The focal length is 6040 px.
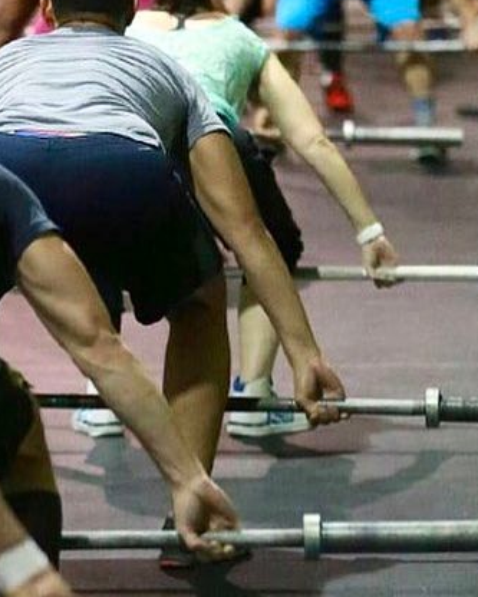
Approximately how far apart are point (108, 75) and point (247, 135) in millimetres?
2575

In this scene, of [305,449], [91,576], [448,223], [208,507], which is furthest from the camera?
[448,223]

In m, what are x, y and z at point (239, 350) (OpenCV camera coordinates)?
(0.00, 0.14, 16.61)

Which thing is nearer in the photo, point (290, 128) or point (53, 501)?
point (53, 501)

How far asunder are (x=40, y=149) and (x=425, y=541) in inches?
82.3

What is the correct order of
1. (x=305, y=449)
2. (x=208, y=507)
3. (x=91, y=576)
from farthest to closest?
(x=305, y=449) → (x=91, y=576) → (x=208, y=507)

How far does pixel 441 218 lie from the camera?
2344cm

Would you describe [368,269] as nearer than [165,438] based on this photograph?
No

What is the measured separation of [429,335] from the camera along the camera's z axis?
731 inches

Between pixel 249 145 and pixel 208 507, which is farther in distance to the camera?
pixel 249 145

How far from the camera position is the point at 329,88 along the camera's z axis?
94.3ft

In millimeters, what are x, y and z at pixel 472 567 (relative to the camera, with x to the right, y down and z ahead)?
(495, 569, 12774)

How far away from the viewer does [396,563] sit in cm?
1291

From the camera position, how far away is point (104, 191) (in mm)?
11810

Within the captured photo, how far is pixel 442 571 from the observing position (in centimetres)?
1269

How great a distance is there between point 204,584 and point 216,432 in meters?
0.42

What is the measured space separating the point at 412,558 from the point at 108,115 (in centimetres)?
151

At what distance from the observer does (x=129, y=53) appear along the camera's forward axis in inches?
479

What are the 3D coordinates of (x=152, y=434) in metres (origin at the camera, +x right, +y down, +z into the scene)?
(-0.14, 0.22, 9.98)

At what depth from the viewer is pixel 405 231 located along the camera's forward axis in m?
22.8

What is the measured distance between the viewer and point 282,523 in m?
13.6

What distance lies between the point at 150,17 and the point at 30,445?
442 centimetres

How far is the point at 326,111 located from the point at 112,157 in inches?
688
